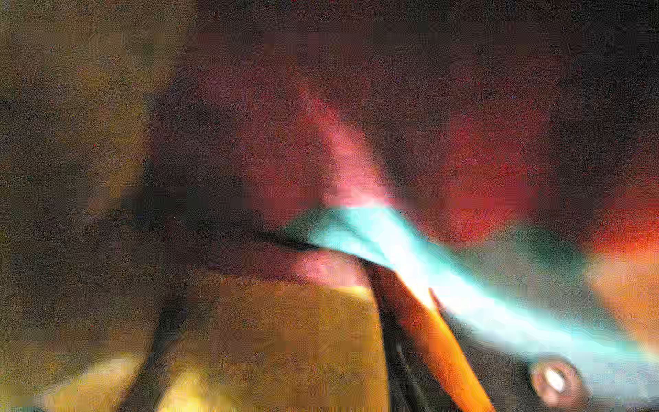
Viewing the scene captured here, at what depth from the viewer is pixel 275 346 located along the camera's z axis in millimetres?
67

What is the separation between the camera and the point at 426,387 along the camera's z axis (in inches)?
2.48

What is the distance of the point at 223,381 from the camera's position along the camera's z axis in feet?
0.205

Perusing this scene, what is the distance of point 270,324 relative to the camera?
2.81 inches

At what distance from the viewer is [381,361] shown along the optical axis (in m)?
0.067

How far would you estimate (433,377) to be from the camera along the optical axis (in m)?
0.067

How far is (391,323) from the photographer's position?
82 millimetres
